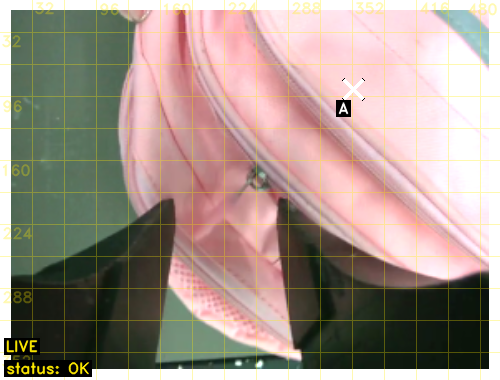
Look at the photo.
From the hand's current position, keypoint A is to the right.
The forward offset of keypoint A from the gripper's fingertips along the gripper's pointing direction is 1.8 inches.
